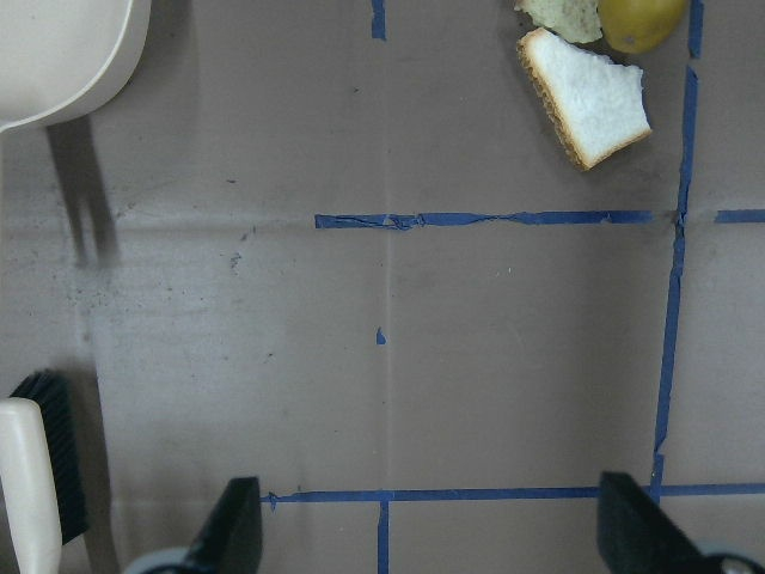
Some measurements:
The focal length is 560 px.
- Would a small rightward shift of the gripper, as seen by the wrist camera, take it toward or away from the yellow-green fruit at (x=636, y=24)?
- Toward
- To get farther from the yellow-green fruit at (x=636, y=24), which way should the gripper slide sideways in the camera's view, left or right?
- Left
